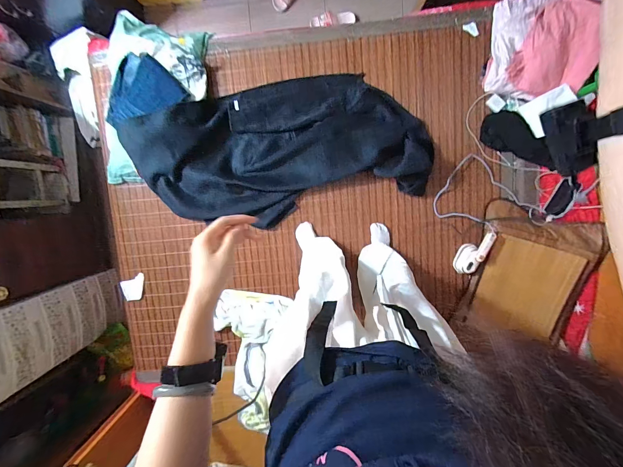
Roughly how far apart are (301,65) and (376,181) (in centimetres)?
53.9

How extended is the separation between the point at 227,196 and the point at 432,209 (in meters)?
0.838

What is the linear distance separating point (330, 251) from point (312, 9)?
1163 millimetres

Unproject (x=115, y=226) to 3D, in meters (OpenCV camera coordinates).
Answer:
(-0.816, -0.029, 1.253)

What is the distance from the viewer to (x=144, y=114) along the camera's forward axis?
1.093 meters

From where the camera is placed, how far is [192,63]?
3.658 feet

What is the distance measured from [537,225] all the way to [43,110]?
2.134 m

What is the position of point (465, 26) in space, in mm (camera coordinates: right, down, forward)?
(576, -776, 1125)

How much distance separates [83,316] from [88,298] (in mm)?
88

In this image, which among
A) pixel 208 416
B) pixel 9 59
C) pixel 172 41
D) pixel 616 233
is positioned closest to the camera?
pixel 616 233

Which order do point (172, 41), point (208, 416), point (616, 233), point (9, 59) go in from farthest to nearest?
1. point (9, 59)
2. point (172, 41)
3. point (208, 416)
4. point (616, 233)

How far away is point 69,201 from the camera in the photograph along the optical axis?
1.480m

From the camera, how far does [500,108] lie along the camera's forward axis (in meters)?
1.148

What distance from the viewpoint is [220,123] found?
45.63 inches

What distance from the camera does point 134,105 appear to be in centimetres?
108.7

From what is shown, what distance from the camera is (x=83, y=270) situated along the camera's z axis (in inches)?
62.31

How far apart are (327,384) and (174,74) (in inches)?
46.12

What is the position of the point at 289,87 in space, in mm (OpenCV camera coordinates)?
(-88, -576, 1184)

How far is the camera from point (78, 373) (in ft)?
5.528

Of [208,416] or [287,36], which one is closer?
[208,416]

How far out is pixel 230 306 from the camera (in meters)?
1.292

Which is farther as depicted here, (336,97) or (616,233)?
(336,97)
